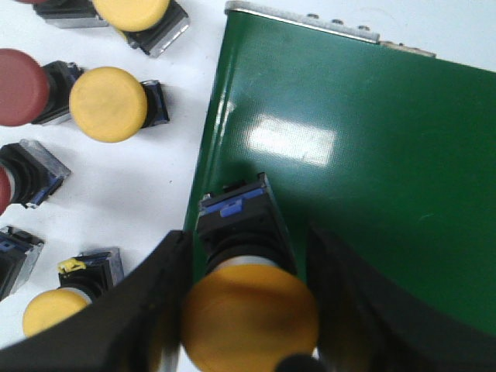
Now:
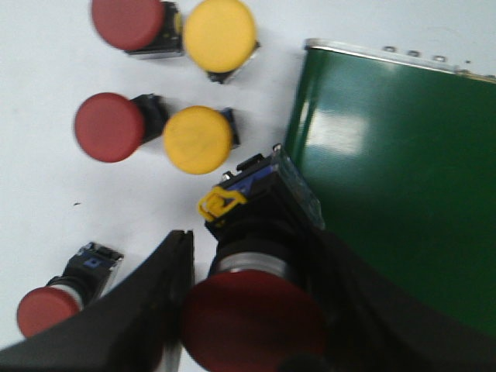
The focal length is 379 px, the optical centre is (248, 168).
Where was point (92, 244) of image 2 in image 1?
[9, 228]
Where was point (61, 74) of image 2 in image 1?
out of view
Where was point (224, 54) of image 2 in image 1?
[137, 11]
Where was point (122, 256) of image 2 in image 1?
[42, 241]
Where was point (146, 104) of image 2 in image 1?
[60, 70]
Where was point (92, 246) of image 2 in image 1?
[9, 230]
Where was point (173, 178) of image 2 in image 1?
[98, 157]
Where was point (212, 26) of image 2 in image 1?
out of view
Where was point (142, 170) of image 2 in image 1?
[63, 147]
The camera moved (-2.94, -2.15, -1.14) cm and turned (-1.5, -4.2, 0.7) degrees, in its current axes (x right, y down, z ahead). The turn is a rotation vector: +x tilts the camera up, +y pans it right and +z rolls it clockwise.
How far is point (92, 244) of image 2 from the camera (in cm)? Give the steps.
Same point in image 1: (9, 228)
Lens distortion: small
With the camera's turn undone = (9, 228) rotated by (1.5, 4.2, -0.7) degrees = (48, 218)
Shift in x = 48 - 92 = -44 px
Pixels from centre = 48 - 248 = -200 px
Depth = (focal length * move right - pixels from centre * move ahead) / shift = (379 * (-2.94) - (-200) * (-1.14)) / (-44) = (-1114.26 - 228) / (-44) = -1342.26 / (-44) = 30.5 cm
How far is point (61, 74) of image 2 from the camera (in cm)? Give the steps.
Same point in image 1: out of view, so can't triangulate
Depth by eye ≈ 28.0 cm
